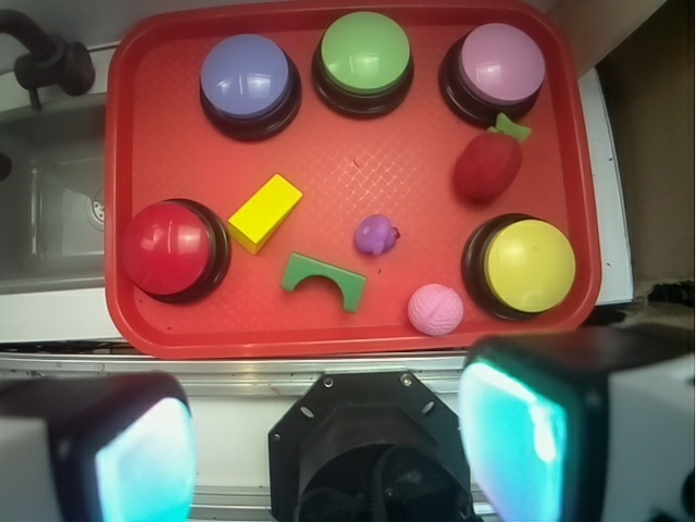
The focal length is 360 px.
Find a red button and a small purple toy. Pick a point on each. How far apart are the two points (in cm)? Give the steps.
Red button: at (168, 248), depth ≈ 26.7 cm
Small purple toy: at (376, 234), depth ≈ 27.6 cm
Offset in the image plane ≈ 15.8 cm
Depth offset = 27.6 - 26.7 = 0.9 cm
Total distance = √(offset in the image plane² + depth offset²) = √(15.8² + 0.9²) = 15.8 cm
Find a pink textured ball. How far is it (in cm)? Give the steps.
Position in the image: (435, 308)
Opposite edges: (407, 309), (463, 309)
Size in pixels = 463 - 407 = 56 px
Actual size ≈ 4.2 cm
Depth = focal length × actual size / size in pixels = 360 × 4.2 / 56 = 27.0 cm
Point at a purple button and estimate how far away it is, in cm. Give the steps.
Position in the image: (248, 77)
Opposite edges: (249, 35), (249, 138)
Size in pixels = 138 - 35 = 103 px
Actual size ≈ 8.0 cm
Depth = focal length × actual size / size in pixels = 360 × 8.0 / 103 = 28.0 cm
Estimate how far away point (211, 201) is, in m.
0.301
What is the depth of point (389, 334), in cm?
28.8
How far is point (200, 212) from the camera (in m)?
0.281
